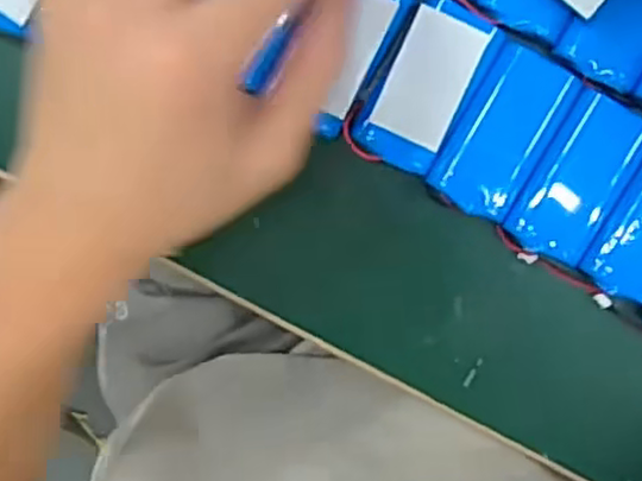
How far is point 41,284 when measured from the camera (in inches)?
10.83

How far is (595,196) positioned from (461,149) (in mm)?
59

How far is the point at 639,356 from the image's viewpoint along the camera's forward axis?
1.129ft

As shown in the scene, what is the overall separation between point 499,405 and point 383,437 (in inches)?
2.26

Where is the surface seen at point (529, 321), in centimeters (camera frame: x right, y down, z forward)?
(9.2, 3.6, 34.7)

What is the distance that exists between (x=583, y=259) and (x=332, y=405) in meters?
0.14

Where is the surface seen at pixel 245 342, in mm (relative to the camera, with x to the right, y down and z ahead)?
(-46, 64, 498)

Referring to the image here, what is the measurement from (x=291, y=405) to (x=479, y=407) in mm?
95

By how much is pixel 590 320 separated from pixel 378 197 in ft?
0.35

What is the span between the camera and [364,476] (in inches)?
13.61

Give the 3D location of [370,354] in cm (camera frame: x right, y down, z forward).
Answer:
(2.3, 5.1, 35.7)

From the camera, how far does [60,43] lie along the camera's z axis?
239 mm

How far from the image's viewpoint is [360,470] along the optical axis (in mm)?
350

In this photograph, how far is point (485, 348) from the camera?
35.1cm

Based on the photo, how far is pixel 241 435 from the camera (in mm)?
370

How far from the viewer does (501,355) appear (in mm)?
350

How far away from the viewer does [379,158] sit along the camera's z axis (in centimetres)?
32.5

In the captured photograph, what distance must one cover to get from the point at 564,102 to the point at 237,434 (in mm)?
207
